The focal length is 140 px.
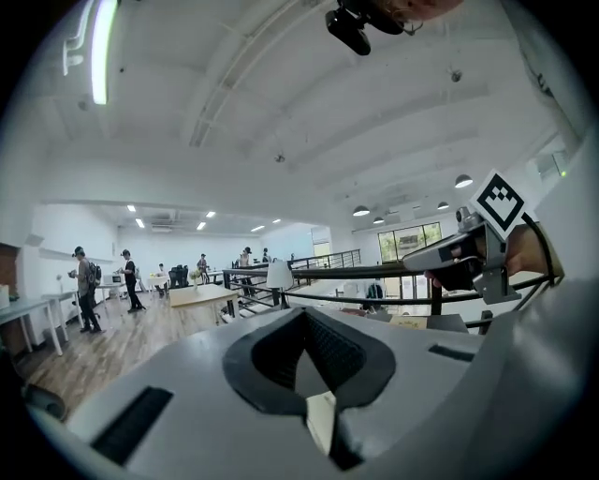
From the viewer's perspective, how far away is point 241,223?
599.1 centimetres

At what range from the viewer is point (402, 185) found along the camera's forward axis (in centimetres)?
482.6

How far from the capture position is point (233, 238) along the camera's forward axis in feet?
20.27

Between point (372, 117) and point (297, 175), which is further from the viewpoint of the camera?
point (297, 175)

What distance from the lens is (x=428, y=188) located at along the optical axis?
4848 mm

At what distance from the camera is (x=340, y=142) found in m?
3.00

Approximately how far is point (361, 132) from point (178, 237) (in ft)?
24.48

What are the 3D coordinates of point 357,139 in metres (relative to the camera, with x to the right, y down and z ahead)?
(1.375, -2.442, 2.913)

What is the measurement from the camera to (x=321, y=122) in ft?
7.97

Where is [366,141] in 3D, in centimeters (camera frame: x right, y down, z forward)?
(164.3, -245.5, 295.0)

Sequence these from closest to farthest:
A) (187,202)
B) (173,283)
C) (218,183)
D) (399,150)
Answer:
(187,202)
(218,183)
(399,150)
(173,283)

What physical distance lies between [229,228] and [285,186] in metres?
3.47

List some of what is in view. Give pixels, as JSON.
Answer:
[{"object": "telephone", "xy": [320, 419]}]

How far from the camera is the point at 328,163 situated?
3817mm

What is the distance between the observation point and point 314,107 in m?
2.06

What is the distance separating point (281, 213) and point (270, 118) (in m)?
2.26

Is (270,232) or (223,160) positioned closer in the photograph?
(223,160)

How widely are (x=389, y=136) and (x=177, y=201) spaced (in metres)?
4.78
